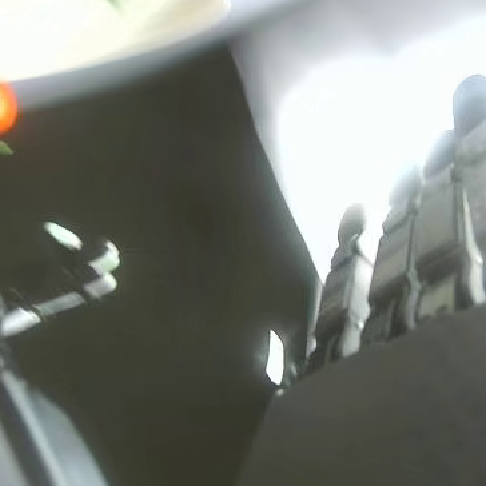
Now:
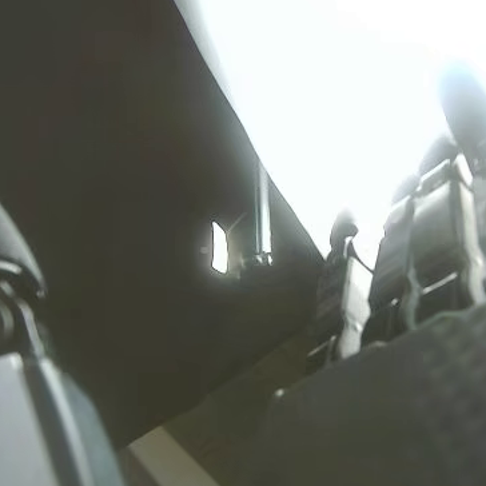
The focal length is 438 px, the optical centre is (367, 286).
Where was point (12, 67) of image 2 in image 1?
[117, 189]
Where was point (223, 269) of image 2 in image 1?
[278, 378]
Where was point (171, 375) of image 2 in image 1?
[207, 472]
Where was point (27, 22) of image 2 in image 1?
[136, 155]
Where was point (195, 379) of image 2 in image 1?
[229, 479]
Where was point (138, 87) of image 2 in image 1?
[219, 209]
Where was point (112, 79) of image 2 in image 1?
[198, 202]
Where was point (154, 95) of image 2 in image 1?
[231, 215]
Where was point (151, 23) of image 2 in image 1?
[237, 159]
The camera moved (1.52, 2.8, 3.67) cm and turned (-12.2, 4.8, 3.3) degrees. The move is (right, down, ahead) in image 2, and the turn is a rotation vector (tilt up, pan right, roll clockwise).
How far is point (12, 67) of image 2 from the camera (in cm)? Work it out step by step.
Match in image 1: (117, 189)
Lens distortion: too large to triangulate
Depth ≈ 61.5 cm
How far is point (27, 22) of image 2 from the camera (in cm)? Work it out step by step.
Match in image 1: (136, 155)
Lens distortion: too large to triangulate
Depth ≈ 59.2 cm
